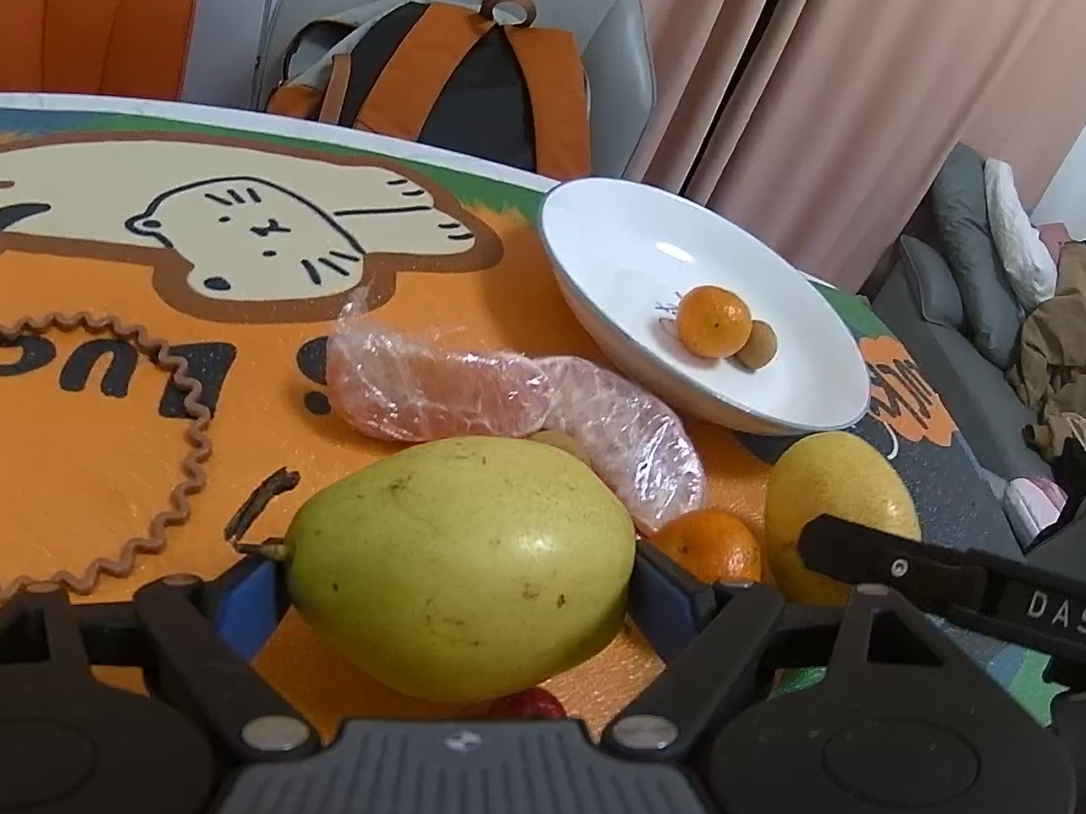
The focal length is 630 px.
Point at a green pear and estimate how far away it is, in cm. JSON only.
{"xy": [465, 569], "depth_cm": 11.2}
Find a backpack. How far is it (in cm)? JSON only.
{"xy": [450, 77], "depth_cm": 60.3}
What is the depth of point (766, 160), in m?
1.45
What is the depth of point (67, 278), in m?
0.24
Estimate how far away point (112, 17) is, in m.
0.67
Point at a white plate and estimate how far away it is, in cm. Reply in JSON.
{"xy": [629, 249], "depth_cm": 35.9}
